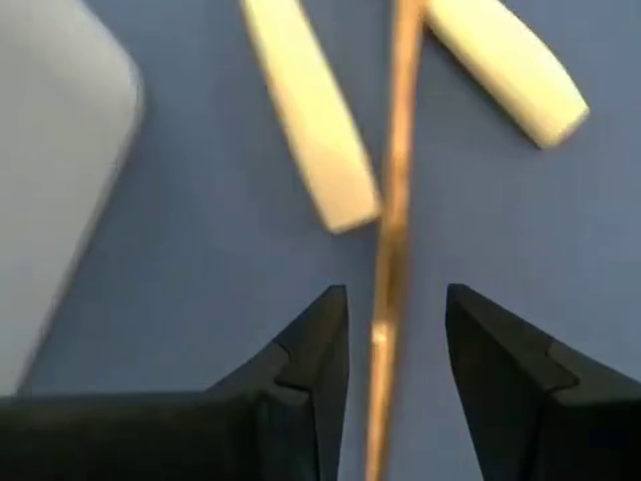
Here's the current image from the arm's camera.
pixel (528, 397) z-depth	0.062 meters
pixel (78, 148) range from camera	0.135 meters
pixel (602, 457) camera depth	0.046 meters
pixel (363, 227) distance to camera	0.143 meters
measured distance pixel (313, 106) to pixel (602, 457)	0.114 meters
